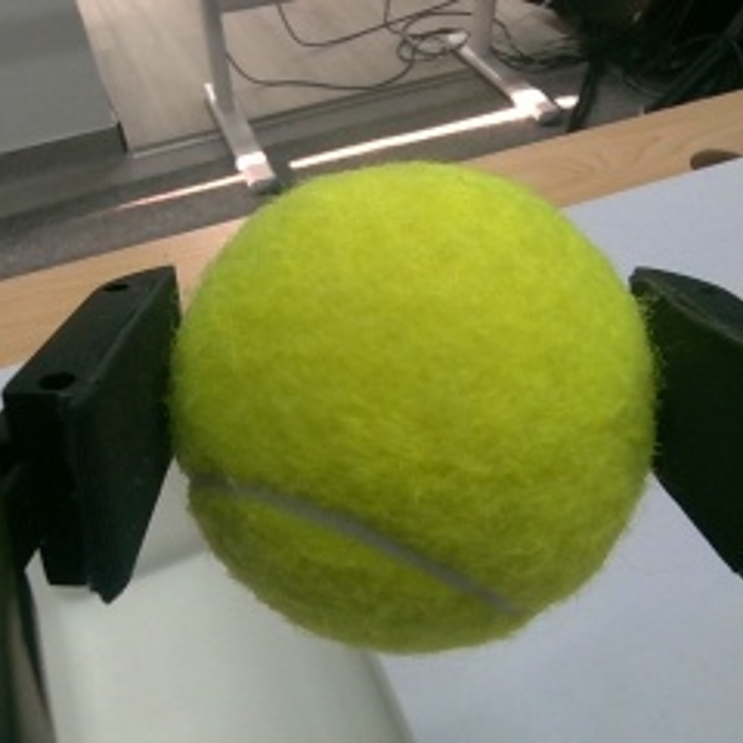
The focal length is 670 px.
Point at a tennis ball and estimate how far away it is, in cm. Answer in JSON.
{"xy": [410, 407], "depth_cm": 7.9}
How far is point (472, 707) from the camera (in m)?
0.235
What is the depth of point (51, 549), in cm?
8.1
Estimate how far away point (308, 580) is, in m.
0.087
